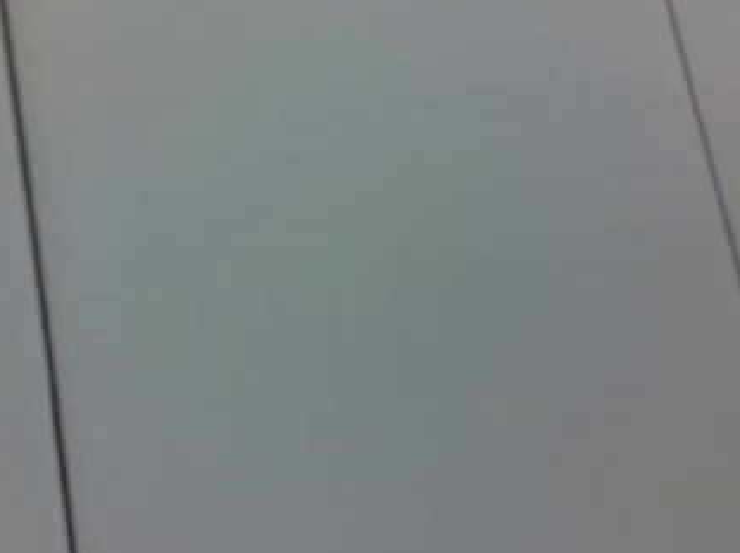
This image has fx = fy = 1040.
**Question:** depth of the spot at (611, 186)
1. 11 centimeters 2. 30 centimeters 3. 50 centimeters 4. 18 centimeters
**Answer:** 3.

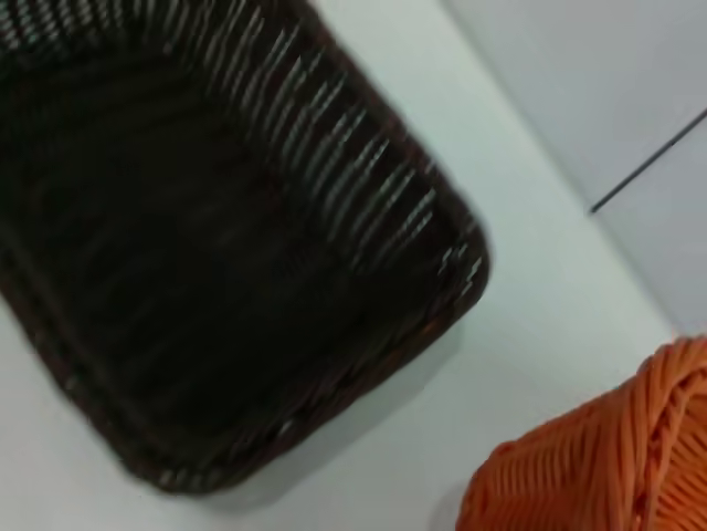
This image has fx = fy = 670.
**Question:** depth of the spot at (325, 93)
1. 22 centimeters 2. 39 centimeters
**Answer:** 2.

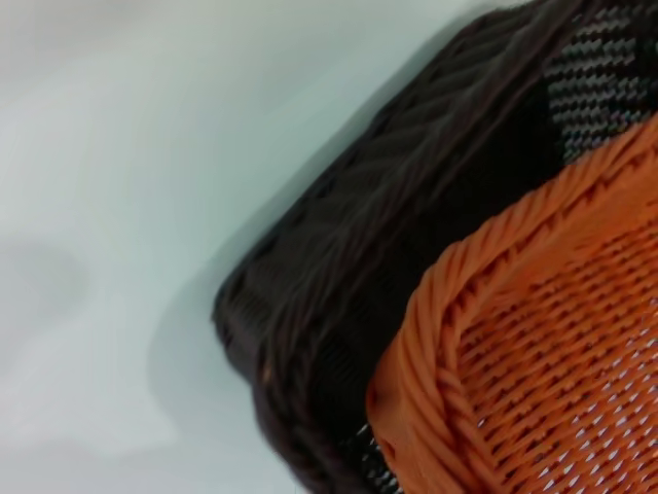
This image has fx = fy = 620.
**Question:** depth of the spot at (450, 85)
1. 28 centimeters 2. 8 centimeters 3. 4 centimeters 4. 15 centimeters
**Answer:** 1.

